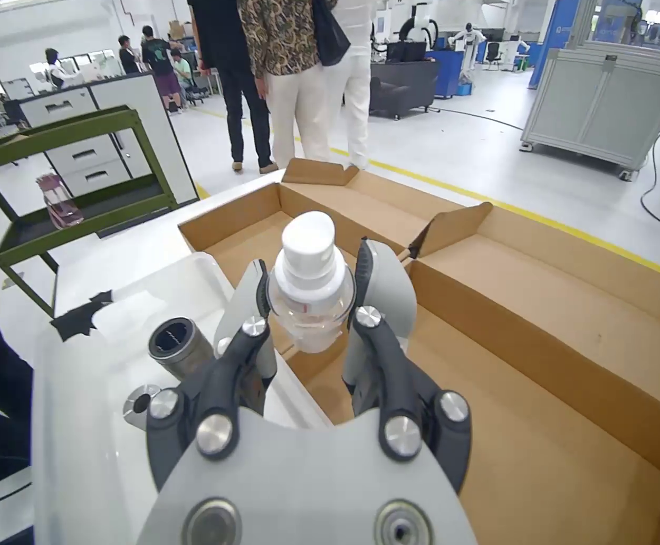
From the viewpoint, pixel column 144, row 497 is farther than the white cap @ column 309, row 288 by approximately 12.8 centimeters.
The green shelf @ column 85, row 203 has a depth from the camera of 104.4 centimeters.
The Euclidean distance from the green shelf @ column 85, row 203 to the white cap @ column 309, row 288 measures 149.8 centimeters.
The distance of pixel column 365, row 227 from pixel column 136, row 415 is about 33.9 centimeters.
